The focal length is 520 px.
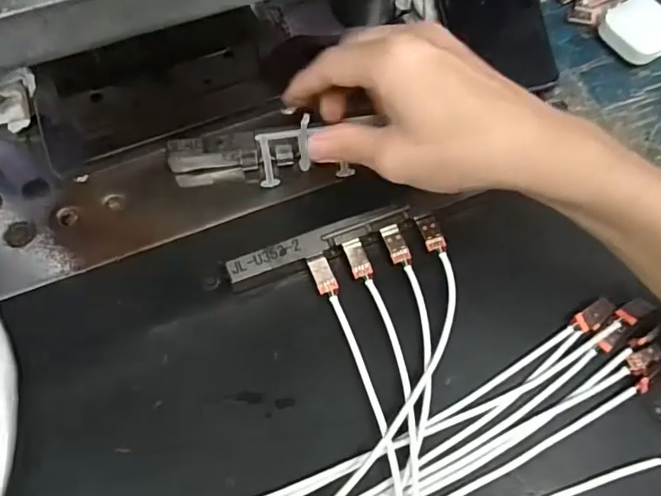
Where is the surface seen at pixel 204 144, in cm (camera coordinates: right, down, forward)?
(-8.3, -6.8, 34.2)

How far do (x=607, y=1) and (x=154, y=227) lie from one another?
0.393 meters

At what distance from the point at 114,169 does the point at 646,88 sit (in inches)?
15.43

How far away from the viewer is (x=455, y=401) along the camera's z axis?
0.961 ft

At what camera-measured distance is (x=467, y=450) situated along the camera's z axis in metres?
0.280

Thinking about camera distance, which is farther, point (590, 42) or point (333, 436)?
point (590, 42)

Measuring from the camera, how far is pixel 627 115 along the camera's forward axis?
377 millimetres

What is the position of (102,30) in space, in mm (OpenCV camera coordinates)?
(-83, -79, 189)

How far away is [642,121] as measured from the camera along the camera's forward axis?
0.376m

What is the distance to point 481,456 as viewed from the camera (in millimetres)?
281

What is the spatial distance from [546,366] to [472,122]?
0.151 m

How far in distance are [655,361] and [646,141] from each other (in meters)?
0.160

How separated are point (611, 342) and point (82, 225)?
33.5 cm

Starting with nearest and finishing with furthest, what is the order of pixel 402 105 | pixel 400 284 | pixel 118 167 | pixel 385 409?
pixel 402 105
pixel 385 409
pixel 400 284
pixel 118 167

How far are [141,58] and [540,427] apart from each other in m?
0.327

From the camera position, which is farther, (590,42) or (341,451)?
(590,42)

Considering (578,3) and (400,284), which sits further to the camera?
(578,3)

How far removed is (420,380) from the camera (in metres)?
0.290

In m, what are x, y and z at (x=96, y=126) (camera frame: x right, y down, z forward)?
(-0.152, -0.079, 0.338)

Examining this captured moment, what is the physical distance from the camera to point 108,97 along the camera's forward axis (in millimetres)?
334

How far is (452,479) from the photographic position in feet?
0.895

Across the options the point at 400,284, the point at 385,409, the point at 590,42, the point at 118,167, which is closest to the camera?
the point at 385,409

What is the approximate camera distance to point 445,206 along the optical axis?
33.2 centimetres
